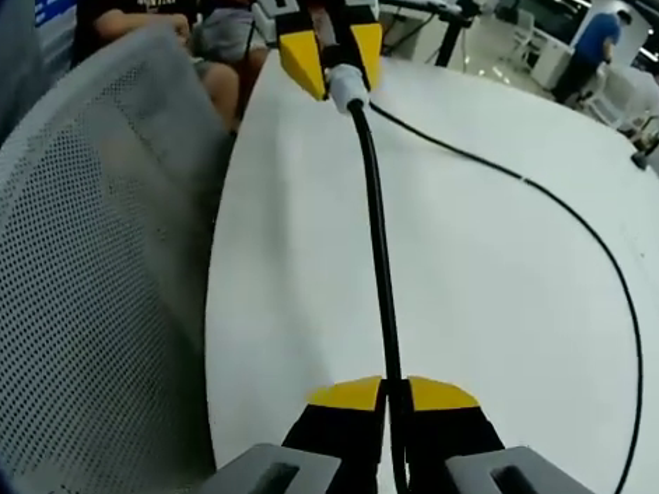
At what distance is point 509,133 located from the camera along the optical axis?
0.406 m

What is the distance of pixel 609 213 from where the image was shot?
32.7 centimetres

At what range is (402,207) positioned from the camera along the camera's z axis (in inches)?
11.08

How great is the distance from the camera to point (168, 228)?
0.735 ft

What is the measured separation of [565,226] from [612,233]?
12.6 cm

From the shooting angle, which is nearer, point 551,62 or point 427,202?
point 427,202

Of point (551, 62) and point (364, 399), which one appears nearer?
point (364, 399)

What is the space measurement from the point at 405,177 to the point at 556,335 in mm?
228

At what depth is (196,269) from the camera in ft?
0.785

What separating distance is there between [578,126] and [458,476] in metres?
0.865

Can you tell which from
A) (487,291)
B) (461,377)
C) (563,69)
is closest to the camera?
(461,377)

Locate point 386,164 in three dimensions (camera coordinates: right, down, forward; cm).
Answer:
(6.2, -9.2, 31.7)

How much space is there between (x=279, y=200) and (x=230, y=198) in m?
0.048

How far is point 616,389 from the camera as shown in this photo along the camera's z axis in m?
0.168

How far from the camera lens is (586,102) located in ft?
6.392

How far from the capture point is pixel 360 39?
0.148 meters

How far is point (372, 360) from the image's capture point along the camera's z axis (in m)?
0.197

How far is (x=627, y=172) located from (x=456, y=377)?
0.757 meters

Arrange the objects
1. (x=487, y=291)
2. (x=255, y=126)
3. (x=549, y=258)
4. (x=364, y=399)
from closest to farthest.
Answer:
(x=364, y=399) < (x=487, y=291) < (x=549, y=258) < (x=255, y=126)

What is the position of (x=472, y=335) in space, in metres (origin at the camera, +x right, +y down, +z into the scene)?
(0.111, 0.072, 0.210)

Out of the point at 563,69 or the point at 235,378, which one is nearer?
the point at 235,378

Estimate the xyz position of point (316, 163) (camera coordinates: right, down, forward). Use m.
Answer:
(-0.015, -0.089, 0.307)
